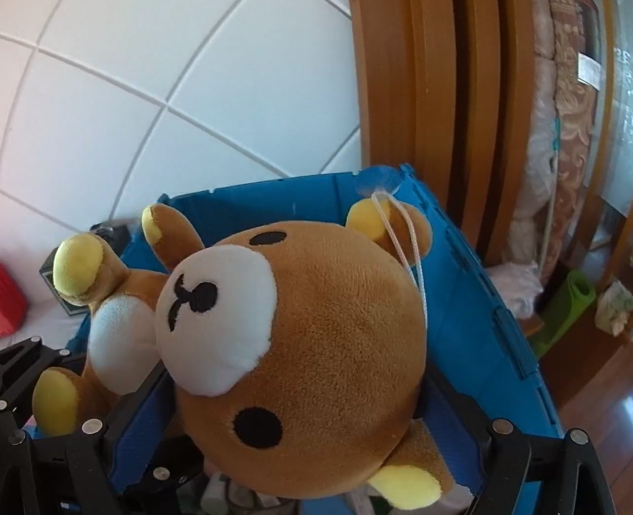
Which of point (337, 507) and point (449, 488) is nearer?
point (449, 488)

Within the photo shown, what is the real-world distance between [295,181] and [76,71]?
595 mm

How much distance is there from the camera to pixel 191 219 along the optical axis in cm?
47.4

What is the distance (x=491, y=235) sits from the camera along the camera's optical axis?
822mm

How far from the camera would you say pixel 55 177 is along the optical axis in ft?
1.805

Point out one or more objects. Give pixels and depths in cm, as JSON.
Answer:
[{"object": "open blue bin", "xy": [492, 313], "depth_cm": 21.2}, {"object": "white tiled wall", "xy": [157, 62], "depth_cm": 49.5}]

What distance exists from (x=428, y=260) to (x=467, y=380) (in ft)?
0.496

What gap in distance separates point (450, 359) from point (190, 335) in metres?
0.272

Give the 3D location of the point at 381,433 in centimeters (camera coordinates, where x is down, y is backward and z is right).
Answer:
(5.5, -8.5, 2.1)

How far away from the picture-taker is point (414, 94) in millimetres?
571

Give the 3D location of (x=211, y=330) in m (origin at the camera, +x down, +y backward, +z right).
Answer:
(0.020, -0.080, -0.029)

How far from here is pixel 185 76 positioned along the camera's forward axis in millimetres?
536

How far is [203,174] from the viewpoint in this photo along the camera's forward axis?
0.681m

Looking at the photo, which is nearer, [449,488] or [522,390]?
[449,488]

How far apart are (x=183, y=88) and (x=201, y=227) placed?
34.4 centimetres

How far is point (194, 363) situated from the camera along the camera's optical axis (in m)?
0.080

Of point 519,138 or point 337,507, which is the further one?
point 519,138

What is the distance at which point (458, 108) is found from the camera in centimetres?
59.2
